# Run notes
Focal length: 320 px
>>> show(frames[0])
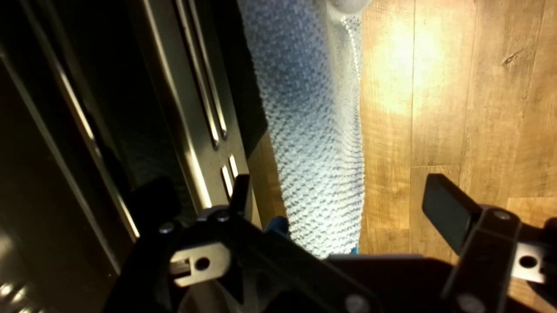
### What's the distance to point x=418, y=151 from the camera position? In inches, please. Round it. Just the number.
42

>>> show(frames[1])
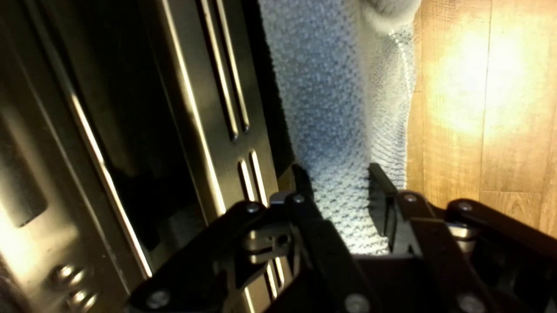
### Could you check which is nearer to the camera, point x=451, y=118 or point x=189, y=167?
point x=189, y=167

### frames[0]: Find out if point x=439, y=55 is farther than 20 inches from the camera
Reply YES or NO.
YES.

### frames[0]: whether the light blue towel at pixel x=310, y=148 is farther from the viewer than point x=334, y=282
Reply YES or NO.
YES.

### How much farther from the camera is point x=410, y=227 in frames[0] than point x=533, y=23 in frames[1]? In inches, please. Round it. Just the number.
17

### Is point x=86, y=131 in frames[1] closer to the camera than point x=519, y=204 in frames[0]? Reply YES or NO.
YES.

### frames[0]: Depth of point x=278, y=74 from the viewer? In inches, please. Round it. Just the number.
6

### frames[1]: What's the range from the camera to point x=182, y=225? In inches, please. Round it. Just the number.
6

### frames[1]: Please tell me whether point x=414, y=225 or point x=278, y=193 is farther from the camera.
point x=278, y=193

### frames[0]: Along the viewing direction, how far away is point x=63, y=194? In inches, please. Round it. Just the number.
5

